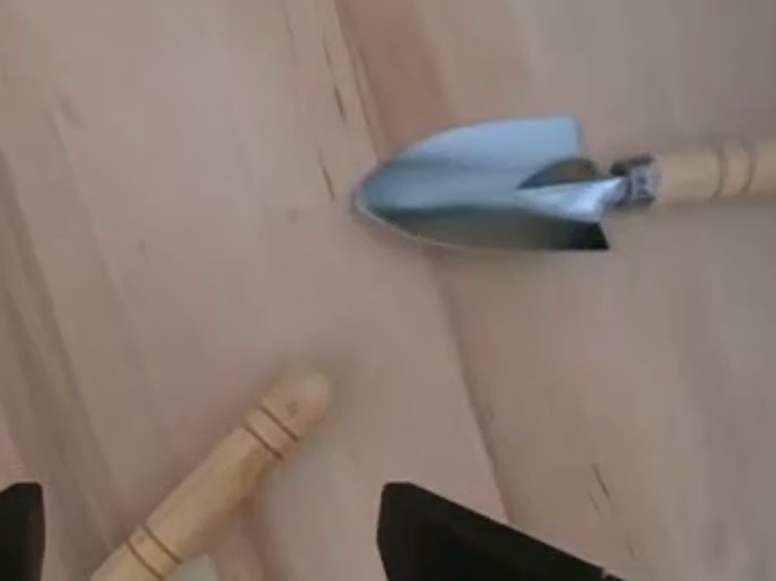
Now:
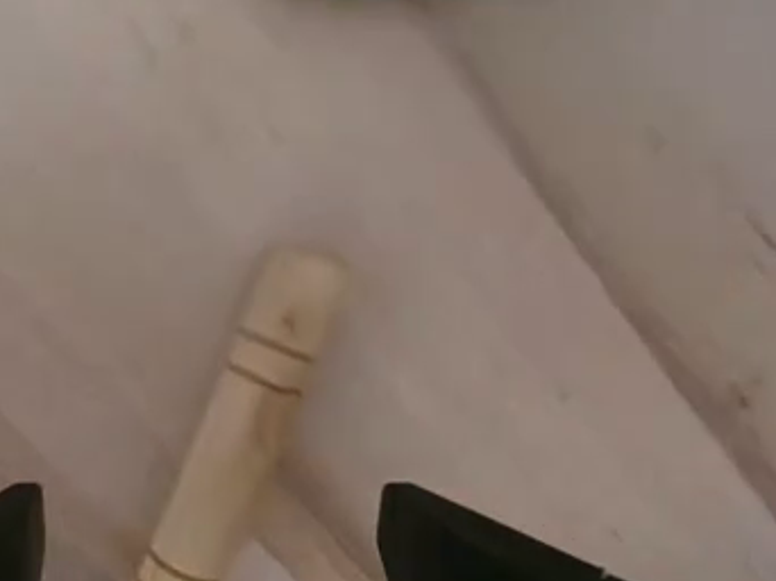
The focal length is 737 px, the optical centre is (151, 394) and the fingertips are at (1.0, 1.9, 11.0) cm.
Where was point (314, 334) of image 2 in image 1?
[304, 422]
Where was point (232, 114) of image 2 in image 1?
[301, 273]
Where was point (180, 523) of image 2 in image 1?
[171, 511]
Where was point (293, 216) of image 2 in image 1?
[314, 344]
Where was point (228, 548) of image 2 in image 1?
[194, 543]
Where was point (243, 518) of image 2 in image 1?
[210, 528]
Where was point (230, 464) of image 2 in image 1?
[219, 485]
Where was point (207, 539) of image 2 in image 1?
[186, 529]
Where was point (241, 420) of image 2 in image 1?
[237, 460]
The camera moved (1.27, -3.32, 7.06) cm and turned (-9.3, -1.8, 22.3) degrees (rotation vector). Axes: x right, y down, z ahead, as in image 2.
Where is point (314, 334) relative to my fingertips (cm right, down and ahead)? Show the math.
In image 1: (304, 422)
Lens distortion: small
Corrected for the turn = (304, 422) rotated by (9.3, 1.8, -22.3) degrees = (306, 238)
Parallax in y = 238 - 334 = -96 px
Pixels from centre = 238 - 394 = -156 px
Depth = (focal length * move down - pixels from centre * move ahead) / parallax = (737 * (-3.32) - (-156) * 7.06) / (-96) = (-2446.84 - (-1101.36)) / (-96) = -1345.48 / (-96) = 14.0 cm
Right of the camera = (x - centre x) * depth / focal length = (314 - 151) * 14.0 / 737 = 3.1 cm
Down from the camera = (y - centre y) * depth / focal length = (334 - 394) * 14.0 / 737 = -1.1 cm
Offset = (right, down, depth) - fingertips = (3.1, -1.1, 14.0) - (1.0, 1.9, 11.0) = (2.1, -3.0, 3.0) cm
Between the fingers? no
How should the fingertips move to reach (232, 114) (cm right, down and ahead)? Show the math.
In image 1: (301, 273)
Lens distortion: small
Corrected for the turn = (301, 273) rotated by (9.3, 1.8, -22.3) degrees = (248, 91)
Parallax in y = 91 - 114 = -23 px
Pixels from centre = 91 - 394 = -303 px
Depth = (focal length * move down - pixels from centre * move ahead) / parallax = (737 * (-3.32) - (-303) * 7.06) / (-23) = (-2446.84 - (-2139.18)) / (-23) = -307.66 / (-23) = 13.4 cm
Right of the camera = (x - centre x) * depth / focal length = (232 - 151) * 13.4 / 737 = 1.5 cm
Down from the camera = (y - centre y) * depth / focal length = (114 - 394) * 13.4 / 737 = -5.1 cm
Offset = (right, down, depth) - fingertips = (1.5, -5.1, 13.4) - (1.0, 1.9, 11.0) = (0.5, -7.0, 2.4) cm
Between the fingers? no
